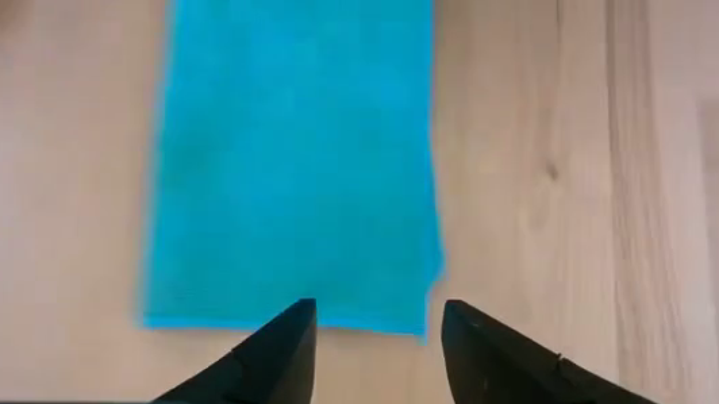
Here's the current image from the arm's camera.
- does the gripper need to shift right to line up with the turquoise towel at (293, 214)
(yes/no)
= no
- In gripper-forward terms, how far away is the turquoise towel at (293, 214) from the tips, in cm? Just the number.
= 11.2
